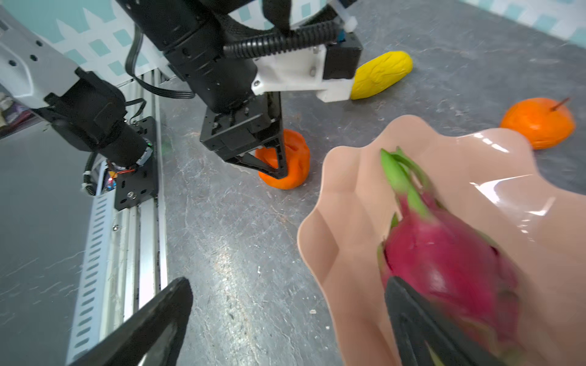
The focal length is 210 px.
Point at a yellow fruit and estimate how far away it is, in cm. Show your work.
Location: (387, 69)
Endpoints: (371, 60), (386, 88)
Apparent size = √((386 - 371)² + (88 - 60)²) = 32 px
Actual size ≈ 4.9 cm
Depth = focal length · actual size / apparent size = 210 · 4.9 / 32 = 32.2 cm
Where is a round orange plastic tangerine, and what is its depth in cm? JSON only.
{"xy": [296, 146], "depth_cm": 25.5}
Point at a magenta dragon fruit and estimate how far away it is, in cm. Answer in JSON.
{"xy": [448, 260], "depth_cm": 14.0}
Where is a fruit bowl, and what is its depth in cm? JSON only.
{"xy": [493, 189], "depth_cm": 21.6}
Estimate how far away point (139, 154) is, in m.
0.365
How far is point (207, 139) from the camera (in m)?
0.176
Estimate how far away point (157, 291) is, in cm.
26.4
